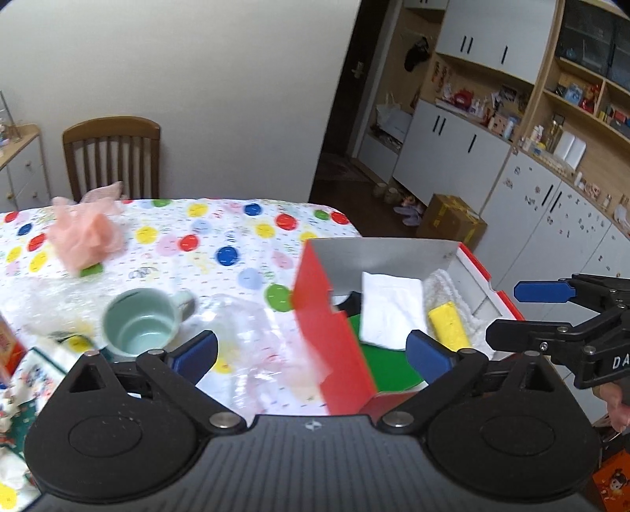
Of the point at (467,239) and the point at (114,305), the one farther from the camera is the point at (467,239).
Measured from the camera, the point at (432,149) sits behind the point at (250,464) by 202.9 cm.
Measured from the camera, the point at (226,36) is 81.7 cm away.
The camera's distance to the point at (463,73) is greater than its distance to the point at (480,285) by 152.3 cm.
